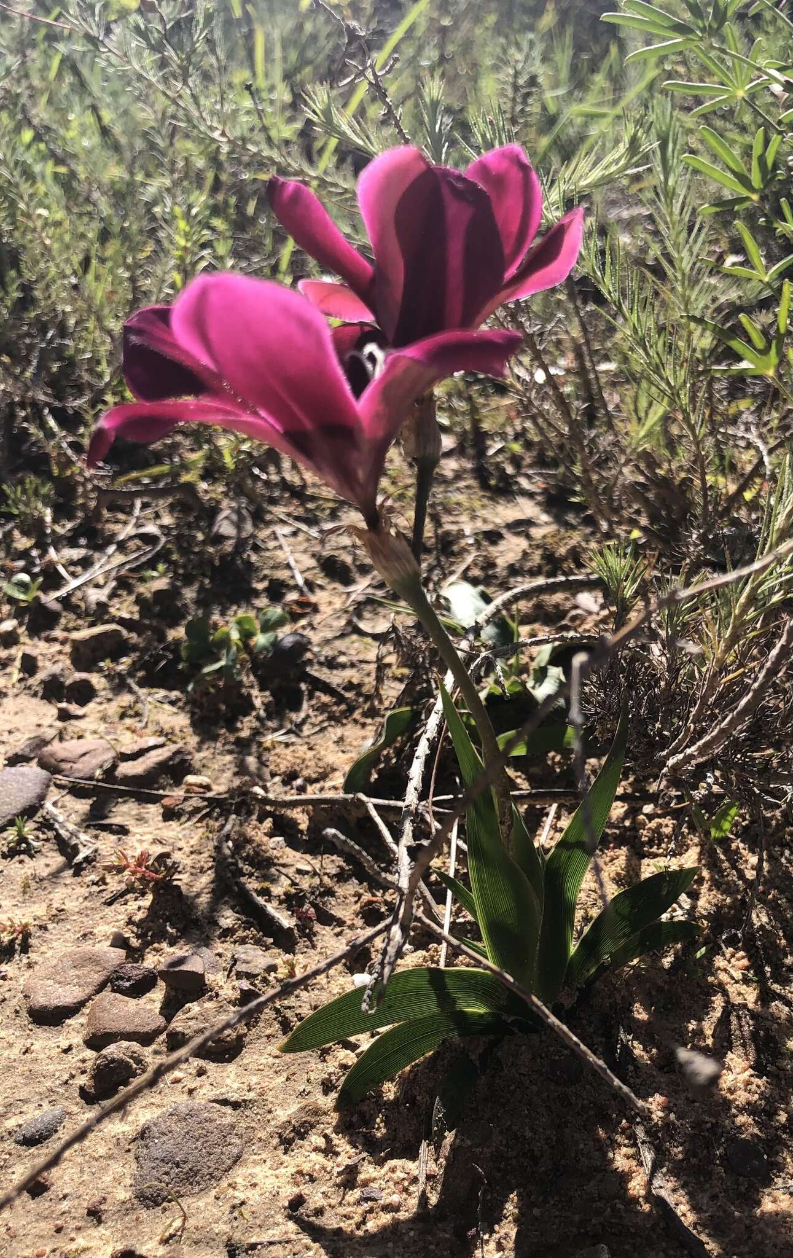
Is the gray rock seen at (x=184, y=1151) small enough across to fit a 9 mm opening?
No
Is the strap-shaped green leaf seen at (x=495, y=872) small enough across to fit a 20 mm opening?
Yes
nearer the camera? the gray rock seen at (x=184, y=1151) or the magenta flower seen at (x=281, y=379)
The magenta flower
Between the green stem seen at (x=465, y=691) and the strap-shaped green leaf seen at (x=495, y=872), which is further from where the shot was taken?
The strap-shaped green leaf
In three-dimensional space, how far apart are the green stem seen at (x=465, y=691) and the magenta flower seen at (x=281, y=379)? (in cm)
Around 5.0 cm
